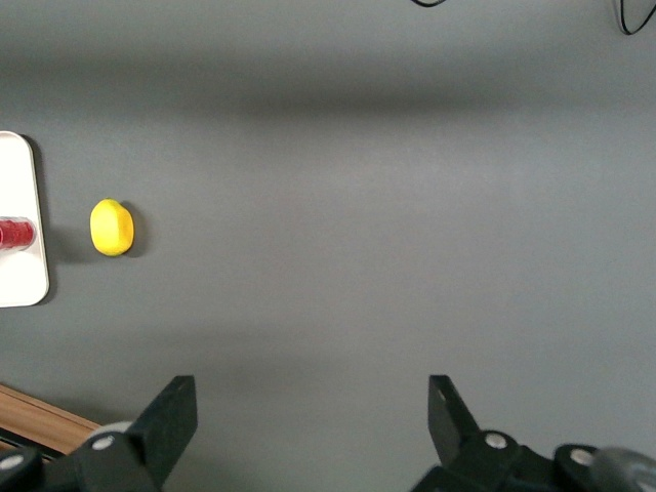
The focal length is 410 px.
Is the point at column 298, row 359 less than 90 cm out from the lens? Yes
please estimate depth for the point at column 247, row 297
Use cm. 59.5 cm
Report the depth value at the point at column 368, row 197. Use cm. 58.1 cm
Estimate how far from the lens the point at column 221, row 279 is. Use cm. 59.0 cm
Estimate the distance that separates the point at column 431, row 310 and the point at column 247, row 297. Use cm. 27.1 cm
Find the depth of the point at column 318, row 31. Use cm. 55.5 cm
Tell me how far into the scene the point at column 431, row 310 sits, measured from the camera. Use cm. 60.2 cm
